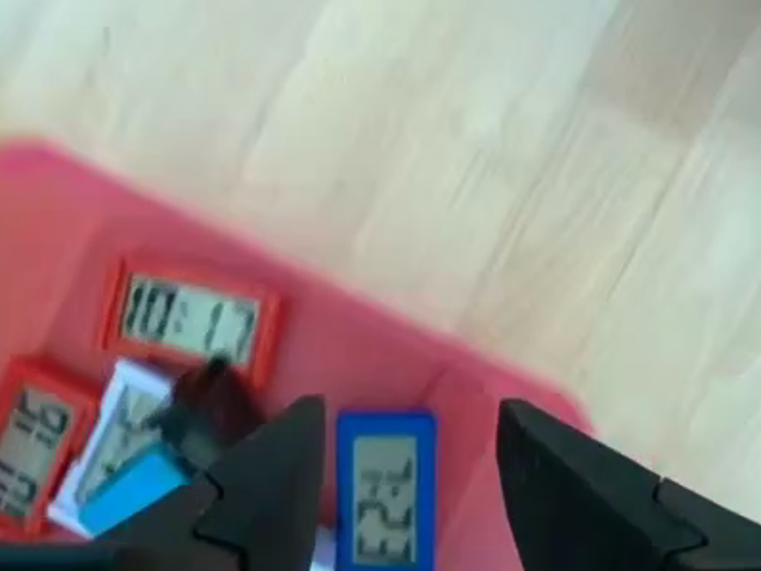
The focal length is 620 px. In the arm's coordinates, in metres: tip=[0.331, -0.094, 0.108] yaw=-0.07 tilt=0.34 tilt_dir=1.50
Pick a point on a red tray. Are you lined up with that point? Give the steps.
Red tray: pixel (21, 214)
Where the gripper would land: (380, 366)
Error right in the picture ≈ -0.111 m
Error up in the picture ≈ 0.050 m
Picture right, in the arm's axes = (cos(yaw), sin(yaw)) = (cos(-0.07), sin(-0.07)) = (0.998, -0.070)
Picture up, in the arm's axes = (-sin(yaw), cos(yaw)) = (0.070, 0.998)
Move = error right * picture right + error up * picture up = -0.111 * (0.998, -0.070) + 0.050 * (0.070, 0.998) = (-0.107, 0.058) m
New position = tip + move = (0.331, -0.094) + (-0.107, 0.058) = (0.224, -0.036) m
Length of the move = sqrt((-0.107)^2 + 0.058^2) = 0.122 m
Lined up (within 0.02 m)? 0.122 >= 0.02, so no
